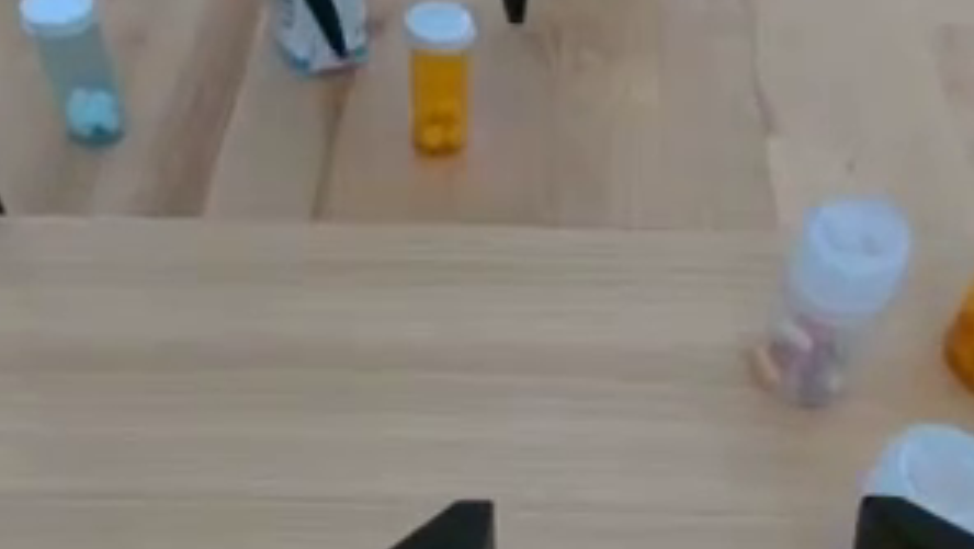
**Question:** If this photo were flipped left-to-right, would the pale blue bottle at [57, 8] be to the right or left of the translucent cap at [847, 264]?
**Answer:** right

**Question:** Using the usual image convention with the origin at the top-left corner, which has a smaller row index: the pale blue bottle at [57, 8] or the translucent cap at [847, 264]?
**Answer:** the pale blue bottle

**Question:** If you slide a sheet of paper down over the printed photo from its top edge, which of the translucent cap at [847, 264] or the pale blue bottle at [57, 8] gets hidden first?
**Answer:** the pale blue bottle

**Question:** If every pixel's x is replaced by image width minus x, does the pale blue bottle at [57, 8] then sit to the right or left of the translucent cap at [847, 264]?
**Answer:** right

